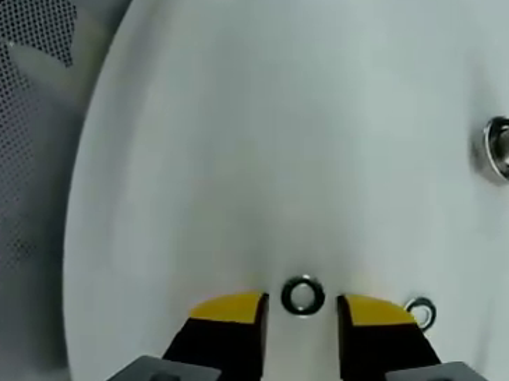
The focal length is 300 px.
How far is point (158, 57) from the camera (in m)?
0.156
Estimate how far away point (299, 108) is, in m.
0.145
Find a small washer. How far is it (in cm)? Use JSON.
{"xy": [304, 296], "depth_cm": 12.3}
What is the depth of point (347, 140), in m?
0.140
